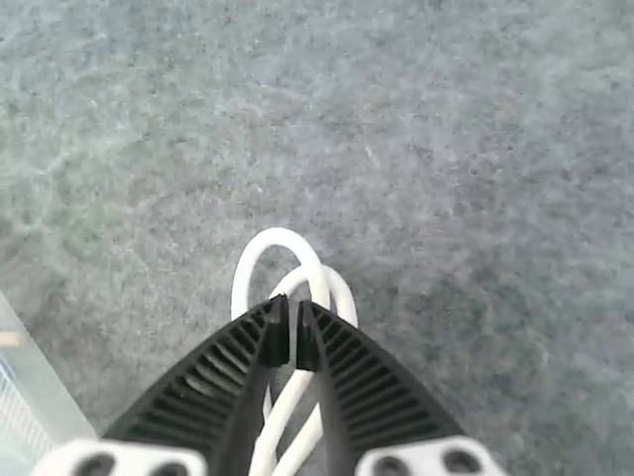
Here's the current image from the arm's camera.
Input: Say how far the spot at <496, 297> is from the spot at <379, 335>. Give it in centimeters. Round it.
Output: 4 centimeters.
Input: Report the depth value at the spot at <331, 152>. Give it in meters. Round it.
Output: 0.18 meters.
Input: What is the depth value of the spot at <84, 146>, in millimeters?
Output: 197 millimeters.
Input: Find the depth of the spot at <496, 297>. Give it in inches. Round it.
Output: 6 inches.
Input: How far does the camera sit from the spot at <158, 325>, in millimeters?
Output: 165 millimeters.
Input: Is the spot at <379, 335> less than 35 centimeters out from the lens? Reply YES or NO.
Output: YES.
